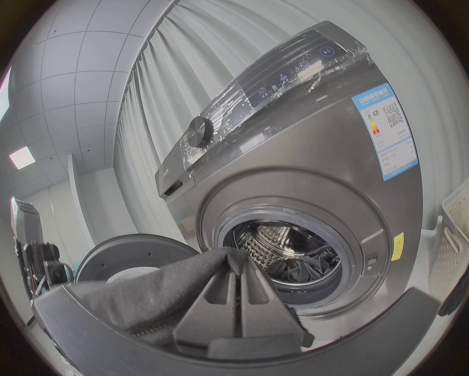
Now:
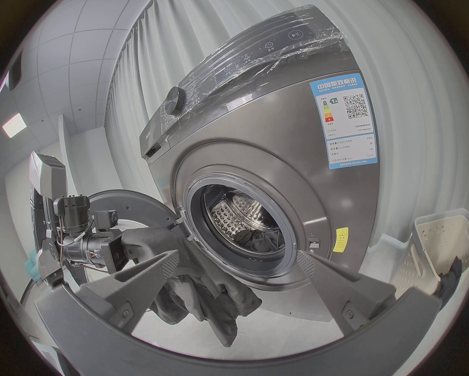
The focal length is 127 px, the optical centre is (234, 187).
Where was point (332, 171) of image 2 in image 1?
[386, 182]
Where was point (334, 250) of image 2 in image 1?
[392, 259]
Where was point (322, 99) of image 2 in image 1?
[366, 112]
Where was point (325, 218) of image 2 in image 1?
[382, 230]
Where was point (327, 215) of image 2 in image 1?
[384, 227]
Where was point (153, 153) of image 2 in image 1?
[172, 192]
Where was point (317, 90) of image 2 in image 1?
[360, 104]
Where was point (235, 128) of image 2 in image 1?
[280, 154]
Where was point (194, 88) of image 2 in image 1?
[222, 116]
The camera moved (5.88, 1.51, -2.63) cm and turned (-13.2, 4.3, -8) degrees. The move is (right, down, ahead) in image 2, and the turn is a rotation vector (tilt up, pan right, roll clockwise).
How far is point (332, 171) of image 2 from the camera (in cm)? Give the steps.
Match in image 1: (386, 182)
Lens distortion: too large to triangulate
Depth ≈ 13.9 cm
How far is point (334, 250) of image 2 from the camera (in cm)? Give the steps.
Match in image 1: (392, 259)
Lens distortion: too large to triangulate
Depth ≈ 17.3 cm
